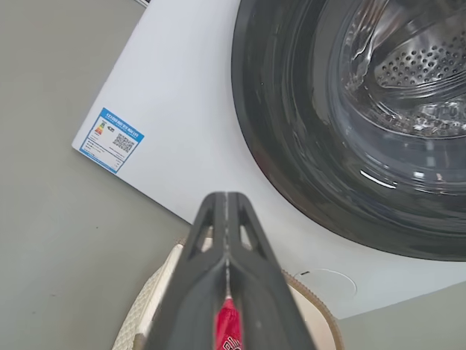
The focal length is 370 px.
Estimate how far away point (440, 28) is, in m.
0.391
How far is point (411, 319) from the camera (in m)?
0.874
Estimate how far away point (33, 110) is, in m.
0.623
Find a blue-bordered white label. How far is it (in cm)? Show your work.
Pixel: (112, 139)
Endpoints: (92, 129), (129, 155)
Apparent span = sqrt((129 - 92)^2 + (155 - 129)^2) = 45 px
Physical span ≈ 6.6 cm
Distance = focal length * physical span / apparent span = 370 * 6.6 / 45 = 54.3 cm
